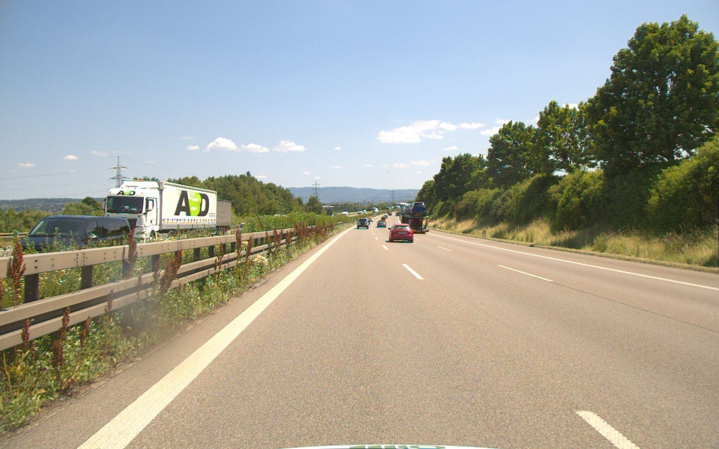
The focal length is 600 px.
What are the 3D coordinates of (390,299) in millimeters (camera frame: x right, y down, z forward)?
(506, 1539, 12463)

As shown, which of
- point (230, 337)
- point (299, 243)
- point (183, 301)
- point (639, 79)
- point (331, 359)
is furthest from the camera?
point (639, 79)

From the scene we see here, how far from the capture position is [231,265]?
14171mm

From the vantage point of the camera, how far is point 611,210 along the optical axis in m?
44.5

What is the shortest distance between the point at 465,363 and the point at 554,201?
187 ft

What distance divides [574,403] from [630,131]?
140 ft

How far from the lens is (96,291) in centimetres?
731

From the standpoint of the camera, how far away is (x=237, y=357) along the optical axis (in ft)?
22.8

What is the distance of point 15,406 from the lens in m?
4.63

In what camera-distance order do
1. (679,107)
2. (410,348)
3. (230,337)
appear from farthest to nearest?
(679,107)
(230,337)
(410,348)

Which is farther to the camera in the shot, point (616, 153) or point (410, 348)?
point (616, 153)

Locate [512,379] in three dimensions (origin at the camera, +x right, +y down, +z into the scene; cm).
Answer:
(147, 152, 607)

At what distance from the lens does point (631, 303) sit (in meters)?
12.3

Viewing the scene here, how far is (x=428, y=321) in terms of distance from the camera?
31.6 feet

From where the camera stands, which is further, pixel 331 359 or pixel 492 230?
pixel 492 230

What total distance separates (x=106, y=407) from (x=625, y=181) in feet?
142

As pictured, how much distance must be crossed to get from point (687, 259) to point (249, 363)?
2633 centimetres

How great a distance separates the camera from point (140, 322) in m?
7.79

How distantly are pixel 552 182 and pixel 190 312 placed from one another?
59333mm

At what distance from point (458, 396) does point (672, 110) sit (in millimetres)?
43462

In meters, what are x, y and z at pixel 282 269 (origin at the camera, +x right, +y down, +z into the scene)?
(-2.71, 1.52, 19.78)

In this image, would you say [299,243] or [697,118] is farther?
[697,118]

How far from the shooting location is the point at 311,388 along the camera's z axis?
5773mm
